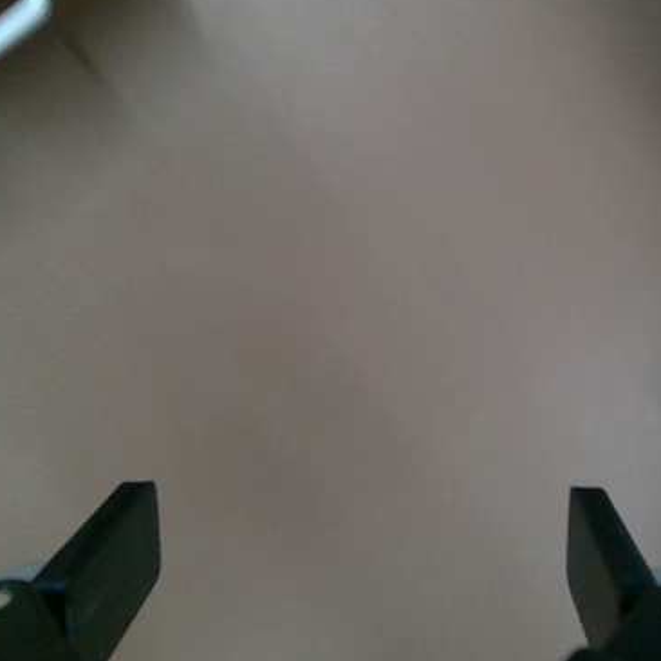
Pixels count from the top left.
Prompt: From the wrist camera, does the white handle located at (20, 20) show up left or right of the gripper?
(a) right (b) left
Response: b

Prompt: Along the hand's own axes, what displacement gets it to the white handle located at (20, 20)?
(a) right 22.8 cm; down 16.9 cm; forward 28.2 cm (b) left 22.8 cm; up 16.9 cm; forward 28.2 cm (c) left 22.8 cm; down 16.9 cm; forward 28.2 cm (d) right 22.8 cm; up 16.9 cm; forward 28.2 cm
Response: b

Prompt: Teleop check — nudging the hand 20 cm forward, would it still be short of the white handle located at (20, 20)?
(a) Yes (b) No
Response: a

